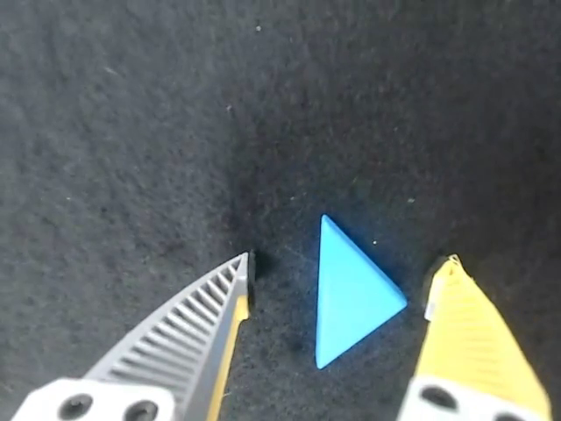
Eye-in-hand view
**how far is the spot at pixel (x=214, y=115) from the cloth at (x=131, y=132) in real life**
2.2 cm.

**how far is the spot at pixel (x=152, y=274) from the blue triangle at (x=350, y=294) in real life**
5.7 cm.

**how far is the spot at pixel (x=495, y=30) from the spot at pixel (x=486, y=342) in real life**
6.8 cm.

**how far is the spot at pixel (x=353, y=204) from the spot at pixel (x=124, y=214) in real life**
6.2 cm.

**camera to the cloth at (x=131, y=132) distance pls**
10.2 cm.

